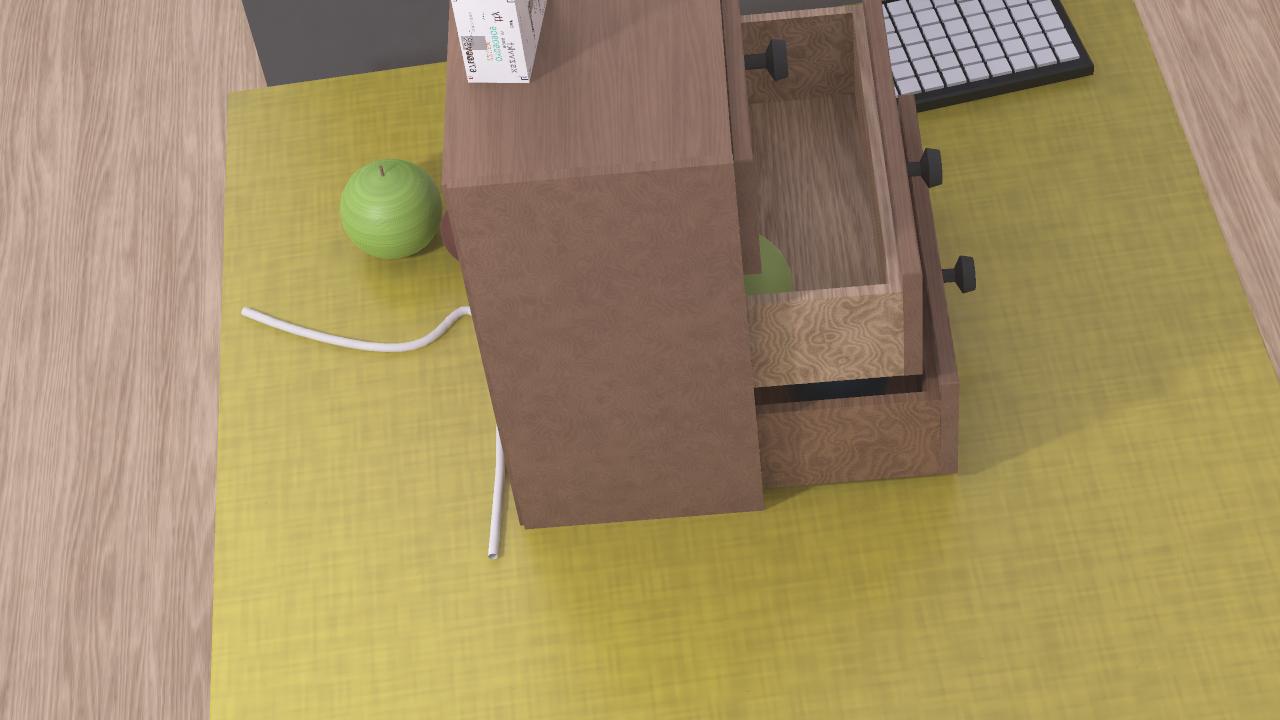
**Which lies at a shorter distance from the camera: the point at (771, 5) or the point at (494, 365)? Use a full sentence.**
Measured from the camera, the closer of the point at (771, 5) and the point at (494, 365) is the point at (494, 365).

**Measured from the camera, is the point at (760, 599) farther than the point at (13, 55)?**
No.

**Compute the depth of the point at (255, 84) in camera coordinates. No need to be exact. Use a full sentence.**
The scene depth at the point at (255, 84) is 305 cm.

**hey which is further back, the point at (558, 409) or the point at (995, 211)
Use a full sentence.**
As for the point at (558, 409) and the point at (995, 211), the farther away is the point at (995, 211).

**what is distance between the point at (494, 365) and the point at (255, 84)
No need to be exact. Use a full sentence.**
A string stretched from the point at (494, 365) to the point at (255, 84) would measure 170 cm.

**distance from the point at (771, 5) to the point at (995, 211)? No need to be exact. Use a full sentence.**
The segment joining the point at (771, 5) and the point at (995, 211) has a length of 53 cm.

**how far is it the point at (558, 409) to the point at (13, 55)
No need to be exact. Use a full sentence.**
distance from the point at (558, 409) to the point at (13, 55) is roughly 191 cm

